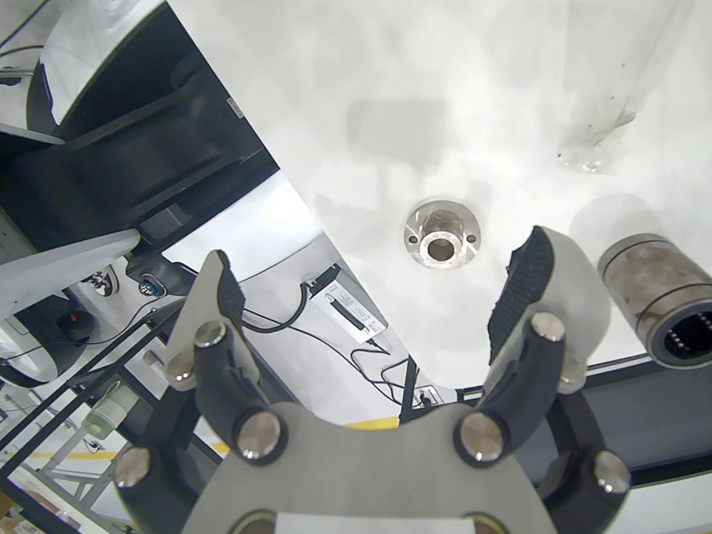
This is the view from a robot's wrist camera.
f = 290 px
measured depth of the short metal cylinder:
13.9 cm
estimated width of the flanged fitting:
5.7 cm
Euclidean the flanged fitting at (442, 234)–the short metal cylinder at (673, 306):
13.2 cm
